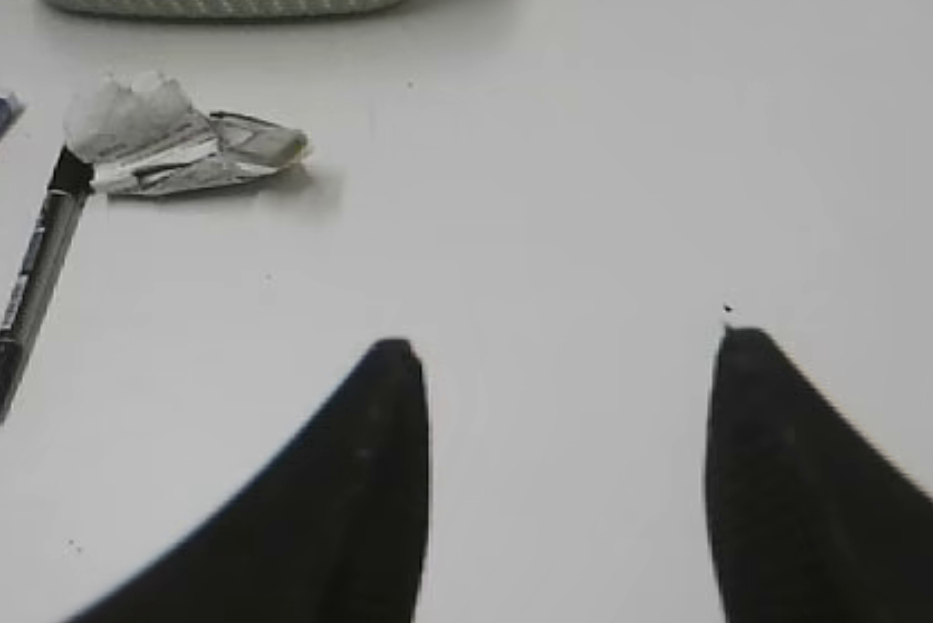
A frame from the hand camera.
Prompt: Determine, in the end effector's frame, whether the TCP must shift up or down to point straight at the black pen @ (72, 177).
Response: Down

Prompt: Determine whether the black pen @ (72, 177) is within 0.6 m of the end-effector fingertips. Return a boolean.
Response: True

